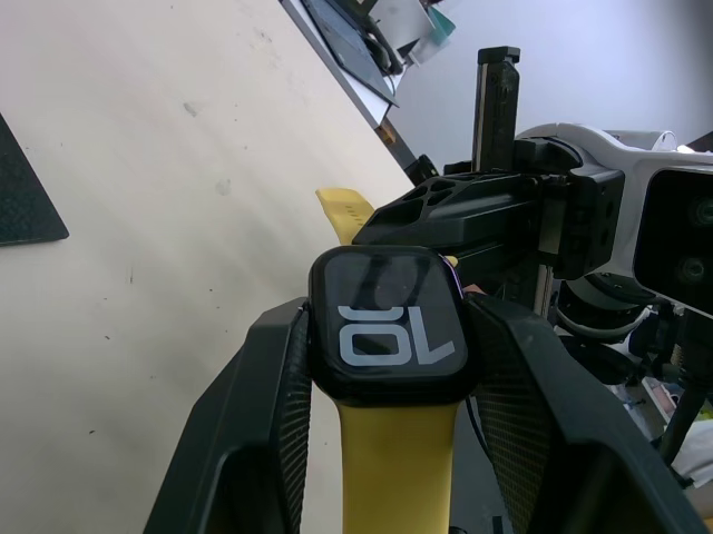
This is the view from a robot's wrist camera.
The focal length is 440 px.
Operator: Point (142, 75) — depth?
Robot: 24.0 centimetres.
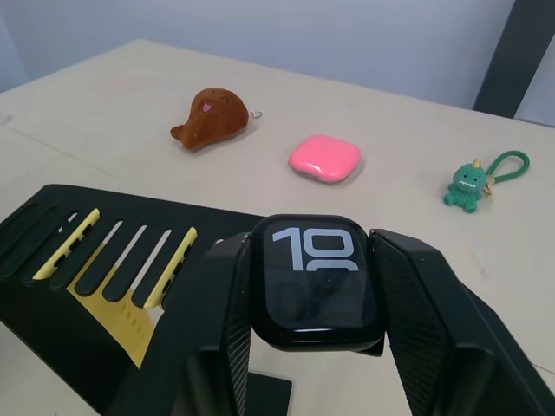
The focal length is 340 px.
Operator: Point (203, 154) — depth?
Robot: 45.1 centimetres.
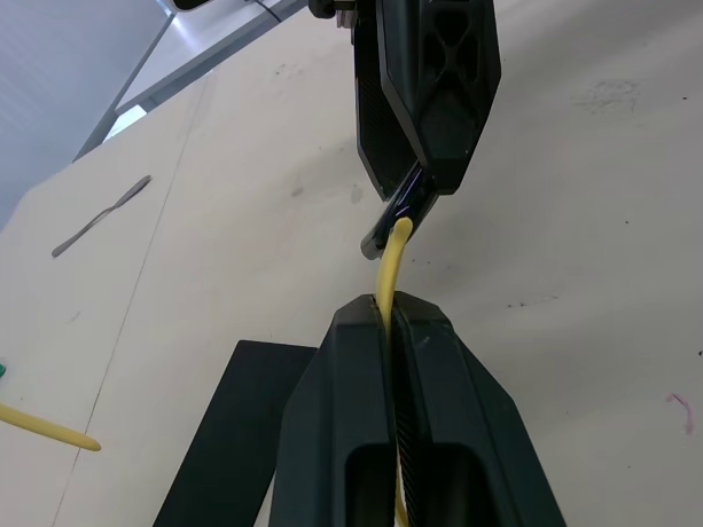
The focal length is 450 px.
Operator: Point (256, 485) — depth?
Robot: 18.3 centimetres.
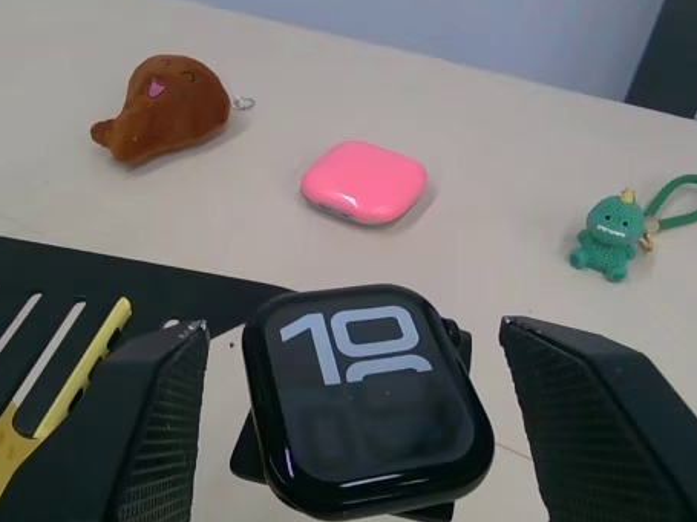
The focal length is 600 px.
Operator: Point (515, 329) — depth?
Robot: 10.9 centimetres.
